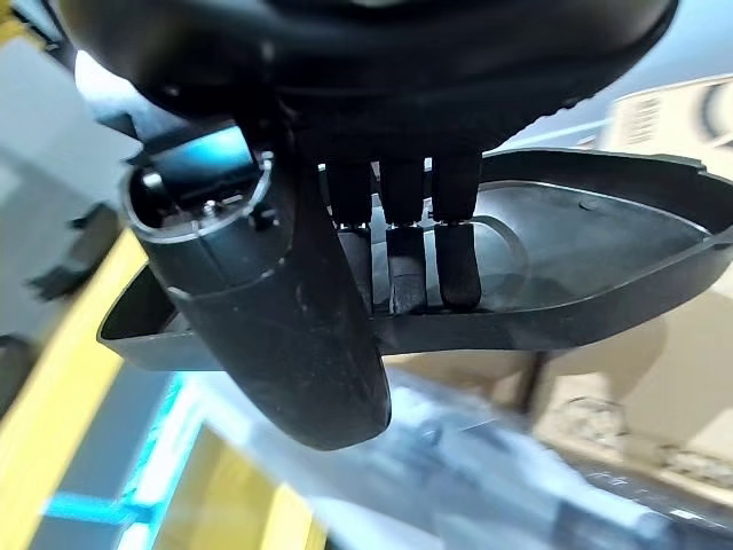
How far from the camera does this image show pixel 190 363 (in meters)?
0.142

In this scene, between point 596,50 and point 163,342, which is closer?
point 596,50

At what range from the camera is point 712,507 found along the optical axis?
0.444 ft

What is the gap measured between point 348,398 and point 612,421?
0.516 ft

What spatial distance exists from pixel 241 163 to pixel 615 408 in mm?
200

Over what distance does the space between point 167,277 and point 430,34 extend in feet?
0.169

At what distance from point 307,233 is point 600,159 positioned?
0.581ft

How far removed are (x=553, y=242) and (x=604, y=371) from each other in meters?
0.082

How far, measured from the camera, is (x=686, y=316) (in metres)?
0.171

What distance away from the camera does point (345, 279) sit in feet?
0.230

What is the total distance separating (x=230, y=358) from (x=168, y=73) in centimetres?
4.7

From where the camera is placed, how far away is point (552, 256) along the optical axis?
148 mm

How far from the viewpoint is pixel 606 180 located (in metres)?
0.172

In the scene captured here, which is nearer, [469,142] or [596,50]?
[596,50]

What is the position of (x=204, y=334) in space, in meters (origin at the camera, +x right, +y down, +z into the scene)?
(-0.030, 0.009, 0.064)

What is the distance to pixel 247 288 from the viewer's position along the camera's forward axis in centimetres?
5.6

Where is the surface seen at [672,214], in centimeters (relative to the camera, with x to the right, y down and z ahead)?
(13.5, -3.0, 15.3)

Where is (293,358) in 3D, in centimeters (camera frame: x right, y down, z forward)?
(-1.4, 1.4, 6.8)

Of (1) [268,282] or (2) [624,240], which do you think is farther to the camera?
(2) [624,240]

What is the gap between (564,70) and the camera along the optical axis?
4.9cm

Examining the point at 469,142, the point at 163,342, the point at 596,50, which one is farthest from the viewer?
the point at 163,342

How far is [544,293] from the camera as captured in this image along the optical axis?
0.132m

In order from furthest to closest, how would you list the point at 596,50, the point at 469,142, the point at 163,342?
the point at 163,342
the point at 469,142
the point at 596,50
